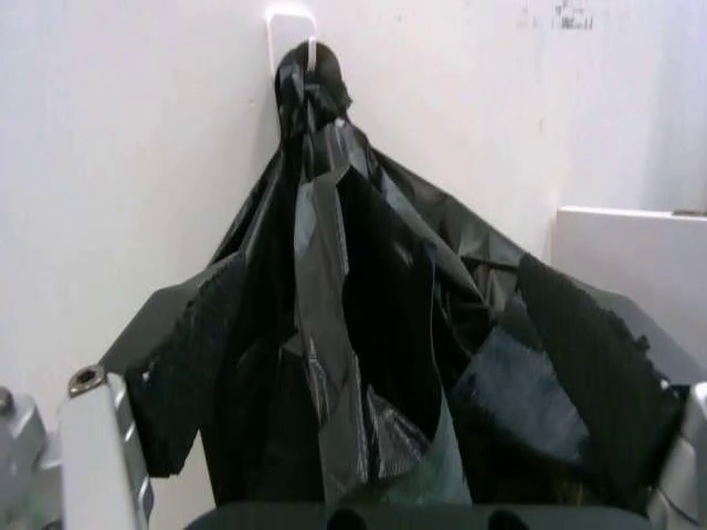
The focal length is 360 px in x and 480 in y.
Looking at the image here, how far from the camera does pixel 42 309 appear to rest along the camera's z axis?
0.26 m

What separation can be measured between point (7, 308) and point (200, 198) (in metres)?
0.14

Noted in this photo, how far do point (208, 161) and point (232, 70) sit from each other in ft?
0.22

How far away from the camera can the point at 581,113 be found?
67.7 cm

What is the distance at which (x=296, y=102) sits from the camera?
0.32 meters

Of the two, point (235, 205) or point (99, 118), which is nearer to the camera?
point (99, 118)

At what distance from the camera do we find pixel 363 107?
0.40 meters

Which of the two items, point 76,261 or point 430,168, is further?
point 430,168

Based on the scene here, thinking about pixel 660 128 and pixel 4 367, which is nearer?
pixel 4 367

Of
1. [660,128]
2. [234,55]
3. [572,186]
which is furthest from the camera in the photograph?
[660,128]

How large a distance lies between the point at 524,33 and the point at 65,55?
0.59 meters

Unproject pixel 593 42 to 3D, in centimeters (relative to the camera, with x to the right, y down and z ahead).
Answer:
(46.3, -32.5, 67.8)

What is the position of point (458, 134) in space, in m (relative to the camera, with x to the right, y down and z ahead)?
(0.147, -0.139, 0.493)

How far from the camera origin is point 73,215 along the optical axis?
0.26 meters

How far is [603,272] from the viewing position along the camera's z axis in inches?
23.61

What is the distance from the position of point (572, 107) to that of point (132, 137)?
710mm

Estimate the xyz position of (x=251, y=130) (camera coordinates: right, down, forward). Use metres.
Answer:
(-0.095, -0.096, 0.334)

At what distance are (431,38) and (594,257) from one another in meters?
0.41

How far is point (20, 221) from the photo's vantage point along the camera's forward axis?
0.812 feet

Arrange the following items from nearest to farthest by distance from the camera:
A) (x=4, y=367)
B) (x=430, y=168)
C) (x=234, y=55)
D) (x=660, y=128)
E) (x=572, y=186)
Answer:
1. (x=4, y=367)
2. (x=234, y=55)
3. (x=430, y=168)
4. (x=572, y=186)
5. (x=660, y=128)

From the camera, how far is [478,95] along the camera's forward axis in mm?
510

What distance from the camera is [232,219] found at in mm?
331

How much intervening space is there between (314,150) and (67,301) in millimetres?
211
